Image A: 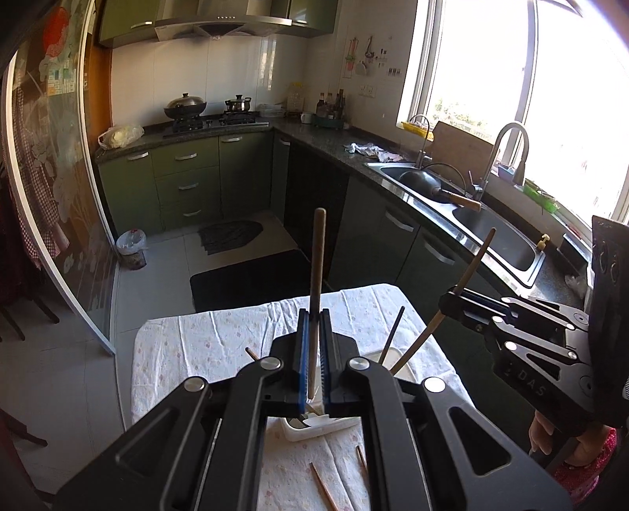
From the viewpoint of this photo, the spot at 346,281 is 123 cm away.
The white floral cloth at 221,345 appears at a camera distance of 39 cm.
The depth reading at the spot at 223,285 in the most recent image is 141 cm.
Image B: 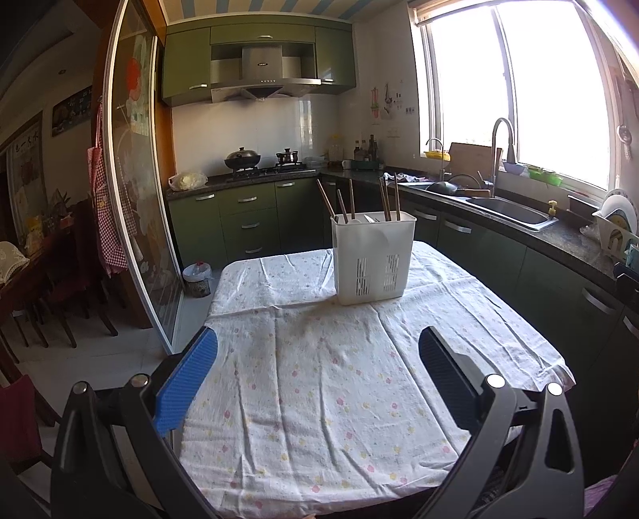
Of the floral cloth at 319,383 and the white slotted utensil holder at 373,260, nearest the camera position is the floral cloth.
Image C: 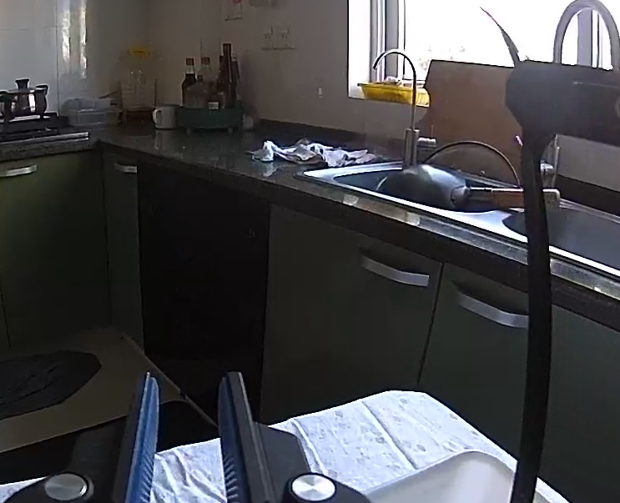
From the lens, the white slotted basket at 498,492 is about 17 cm away.
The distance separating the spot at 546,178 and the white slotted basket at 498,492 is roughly 90 cm.
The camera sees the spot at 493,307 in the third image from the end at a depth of 13 cm.
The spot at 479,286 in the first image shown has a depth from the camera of 56 cm.
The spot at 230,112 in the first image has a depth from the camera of 151 cm.
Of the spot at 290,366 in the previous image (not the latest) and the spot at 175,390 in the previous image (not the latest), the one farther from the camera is the spot at 290,366 in the previous image (not the latest).
